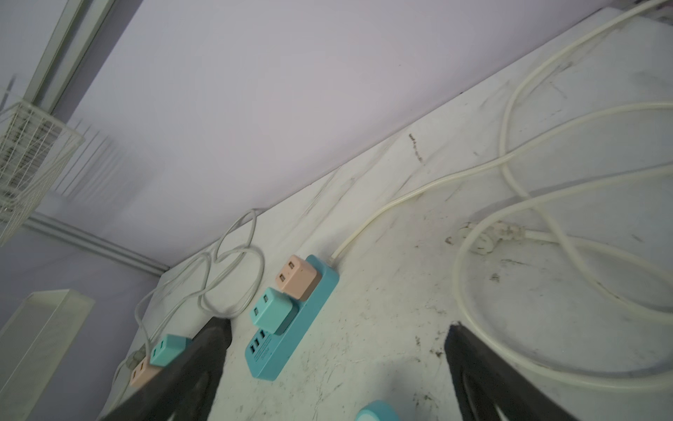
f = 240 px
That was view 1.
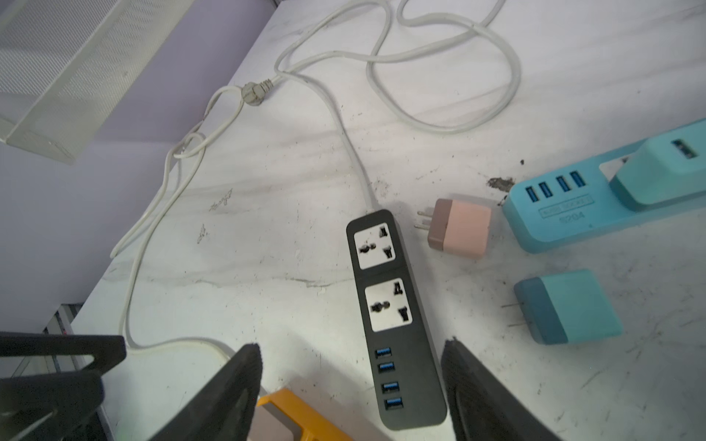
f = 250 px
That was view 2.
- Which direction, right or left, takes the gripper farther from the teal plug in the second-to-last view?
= right
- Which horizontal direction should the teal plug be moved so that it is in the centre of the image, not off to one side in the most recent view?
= left
